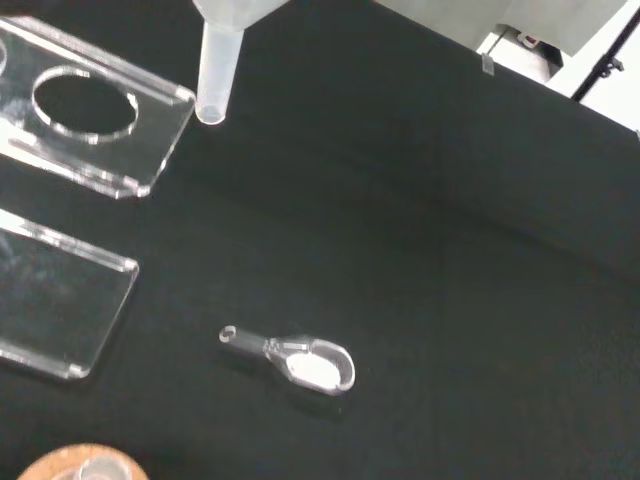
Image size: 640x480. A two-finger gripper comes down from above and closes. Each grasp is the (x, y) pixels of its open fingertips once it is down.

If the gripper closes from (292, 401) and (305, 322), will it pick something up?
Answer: Yes

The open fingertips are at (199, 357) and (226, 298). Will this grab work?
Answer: No

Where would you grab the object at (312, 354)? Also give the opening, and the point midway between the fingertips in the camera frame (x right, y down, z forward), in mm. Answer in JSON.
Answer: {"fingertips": [[280, 380], [293, 332]], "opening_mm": 43, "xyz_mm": [-27, 86, 459]}

